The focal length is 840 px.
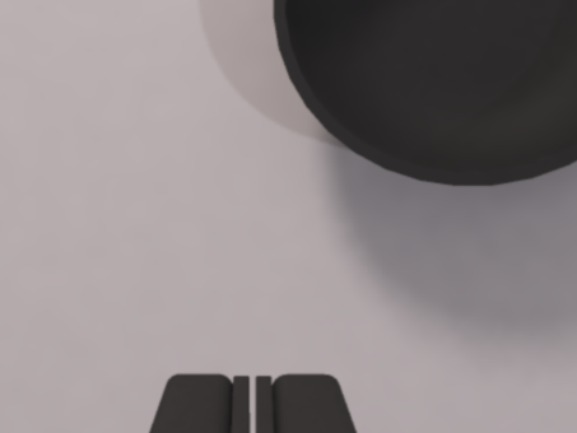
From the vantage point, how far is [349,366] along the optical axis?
212mm

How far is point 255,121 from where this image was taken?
0.224 m

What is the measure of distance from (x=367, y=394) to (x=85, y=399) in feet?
0.247

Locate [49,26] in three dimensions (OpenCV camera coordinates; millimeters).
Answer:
(-69, -55, 238)

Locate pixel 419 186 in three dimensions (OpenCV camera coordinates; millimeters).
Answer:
(33, -8, 214)

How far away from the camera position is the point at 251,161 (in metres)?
0.223

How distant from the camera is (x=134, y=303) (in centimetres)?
22.4

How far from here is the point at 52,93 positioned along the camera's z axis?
0.235m

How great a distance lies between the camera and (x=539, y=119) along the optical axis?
20.4cm

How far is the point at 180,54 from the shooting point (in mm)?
230

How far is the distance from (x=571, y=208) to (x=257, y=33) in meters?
0.091

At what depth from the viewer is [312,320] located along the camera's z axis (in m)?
0.215

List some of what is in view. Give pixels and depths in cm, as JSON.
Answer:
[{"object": "bowl", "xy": [482, 33], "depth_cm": 21.2}]
